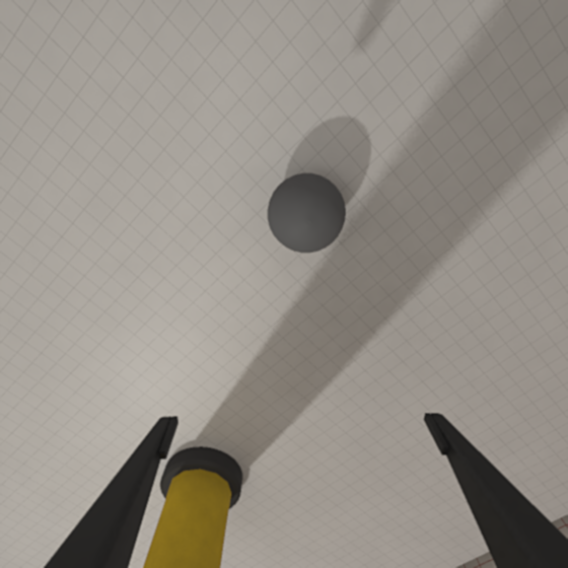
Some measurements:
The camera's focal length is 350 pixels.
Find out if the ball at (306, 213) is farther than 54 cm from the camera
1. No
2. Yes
1

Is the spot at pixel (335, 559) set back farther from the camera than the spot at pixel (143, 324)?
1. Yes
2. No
1

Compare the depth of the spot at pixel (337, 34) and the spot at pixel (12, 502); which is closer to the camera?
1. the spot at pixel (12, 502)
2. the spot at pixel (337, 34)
2

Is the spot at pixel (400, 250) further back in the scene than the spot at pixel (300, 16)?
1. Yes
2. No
1

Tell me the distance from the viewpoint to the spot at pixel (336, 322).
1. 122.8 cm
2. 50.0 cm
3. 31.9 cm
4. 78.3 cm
3

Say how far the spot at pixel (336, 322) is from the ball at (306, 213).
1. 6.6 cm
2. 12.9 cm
2

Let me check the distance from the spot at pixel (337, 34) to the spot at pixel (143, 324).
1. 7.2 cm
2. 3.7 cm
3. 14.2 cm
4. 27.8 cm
4

